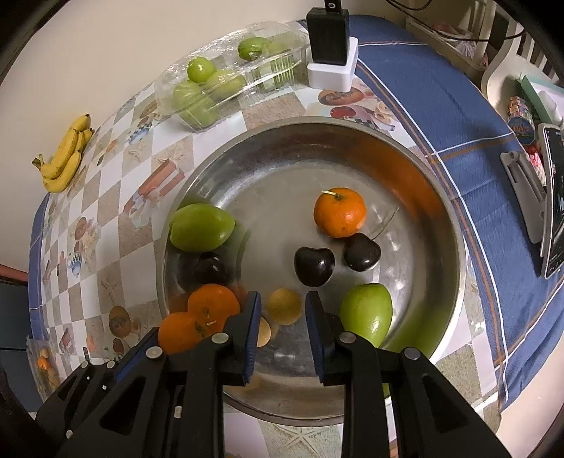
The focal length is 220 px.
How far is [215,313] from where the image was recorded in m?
0.139

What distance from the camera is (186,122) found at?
0.198 meters

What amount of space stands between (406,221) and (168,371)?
176 millimetres

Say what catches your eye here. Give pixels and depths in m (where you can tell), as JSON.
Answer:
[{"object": "phone stand", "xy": [529, 190]}, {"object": "small yellow fruit", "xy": [284, 305], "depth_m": 0.122}, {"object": "white block", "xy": [330, 77], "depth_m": 0.180}, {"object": "steel basin", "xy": [448, 226], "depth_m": 0.118}]

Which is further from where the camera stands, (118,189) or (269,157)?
(118,189)

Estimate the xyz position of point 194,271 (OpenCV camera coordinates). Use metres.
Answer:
(-0.074, 0.025, 0.173)

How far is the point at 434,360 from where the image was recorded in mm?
98

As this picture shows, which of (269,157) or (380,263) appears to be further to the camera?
(269,157)

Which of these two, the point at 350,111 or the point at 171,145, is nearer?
the point at 350,111

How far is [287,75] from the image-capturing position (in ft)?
0.632

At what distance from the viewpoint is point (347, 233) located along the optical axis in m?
0.141

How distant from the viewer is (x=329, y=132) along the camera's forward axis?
15.7 cm

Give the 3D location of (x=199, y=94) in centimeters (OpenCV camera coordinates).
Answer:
(-8.7, -15.7, 18.0)

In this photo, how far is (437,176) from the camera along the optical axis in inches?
6.02

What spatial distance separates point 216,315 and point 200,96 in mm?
215

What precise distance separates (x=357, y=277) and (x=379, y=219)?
0.160 feet

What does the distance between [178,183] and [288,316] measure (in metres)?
0.181

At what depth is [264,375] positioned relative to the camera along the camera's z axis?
0.147 m
